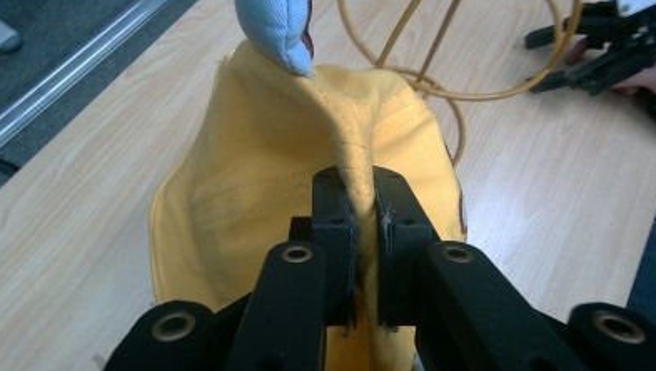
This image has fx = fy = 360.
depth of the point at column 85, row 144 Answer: Depth: 38.7cm.
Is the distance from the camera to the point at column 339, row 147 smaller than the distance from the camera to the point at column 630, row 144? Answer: yes
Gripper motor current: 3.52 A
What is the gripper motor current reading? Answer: The gripper motor current is 3.52 A.
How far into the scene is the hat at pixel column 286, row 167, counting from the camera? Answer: Its depth is about 14.9cm.
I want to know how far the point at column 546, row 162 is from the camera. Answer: About 42.1cm from the camera.
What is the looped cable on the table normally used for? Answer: A cable like that is normally used to carry power or data between devices.
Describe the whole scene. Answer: A black gripper is pinching a piece of yellow fabric that looks like a hat, above a light wood-grain table. A light blue fabric object is at the top edge, with a looped yellowish-brown cable nearby. Another black gripper, with part of a hand by it, is at the upper right, and a dark floor shows past the table's edge.
